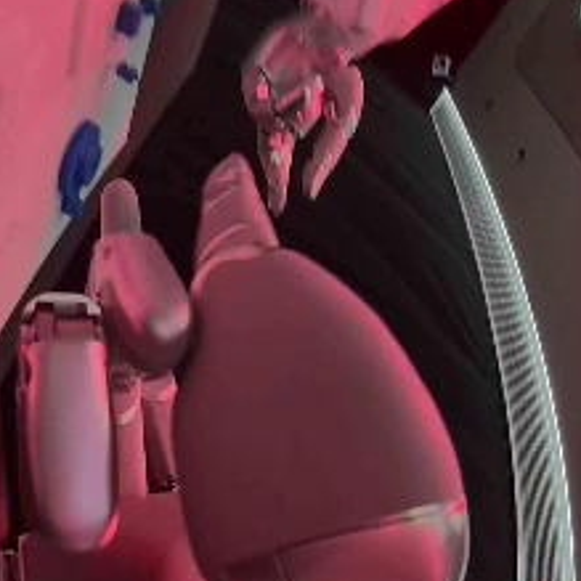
Question: Can you tell how much farther the camera is from the surface at (439, 91) than from the surface at (478, 221), in m? Number only.
Answer: 0.69

Question: Can you tell me whether the surface at (378, 269) or the surface at (454, 41) is closer to the camera?
Answer: surface at (378, 269)

Question: Please report the distance between the lens and the surface at (83, 1). Give it in m. Number only.
Answer: 0.17

Question: Tell me if the surface at (470, 298) is nearer to the camera than 0.9 m.
Answer: no

Question: Please tell me the depth of the surface at (11, 248) as seen from the camera. Give it in m. Number only.
Answer: 0.22

Question: Any idea how far the surface at (478, 221) is from the surface at (83, 1), in m? Number only.
Answer: 2.45

